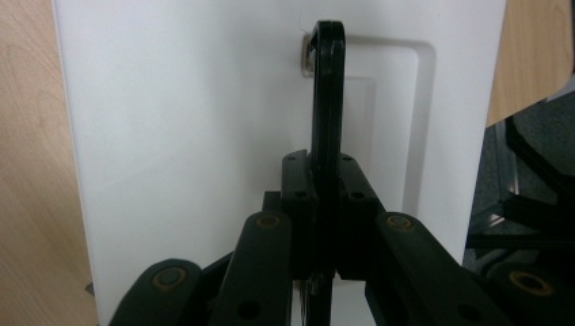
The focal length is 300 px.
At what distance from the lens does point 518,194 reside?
4.001 ft

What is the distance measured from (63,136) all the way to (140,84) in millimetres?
103

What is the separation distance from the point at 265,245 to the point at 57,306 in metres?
0.240

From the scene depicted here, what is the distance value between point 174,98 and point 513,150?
1353mm

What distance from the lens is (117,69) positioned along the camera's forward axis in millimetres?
133

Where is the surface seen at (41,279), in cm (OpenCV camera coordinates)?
(-17.7, 8.4, 21.0)

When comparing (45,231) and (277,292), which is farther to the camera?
(45,231)

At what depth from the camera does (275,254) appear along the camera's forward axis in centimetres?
6.2

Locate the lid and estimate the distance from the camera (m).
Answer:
[183, 136], 0.151 m

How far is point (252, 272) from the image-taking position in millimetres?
57

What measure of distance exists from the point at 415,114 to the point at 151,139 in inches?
5.86

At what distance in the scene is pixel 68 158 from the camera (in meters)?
0.200

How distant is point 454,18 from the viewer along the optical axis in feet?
0.527

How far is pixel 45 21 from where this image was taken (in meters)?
0.182

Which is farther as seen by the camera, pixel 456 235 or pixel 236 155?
pixel 456 235

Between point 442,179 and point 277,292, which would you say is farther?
point 442,179

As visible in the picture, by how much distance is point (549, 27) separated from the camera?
303mm

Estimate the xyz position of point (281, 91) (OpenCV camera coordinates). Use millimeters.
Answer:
(-3, -37, 155)
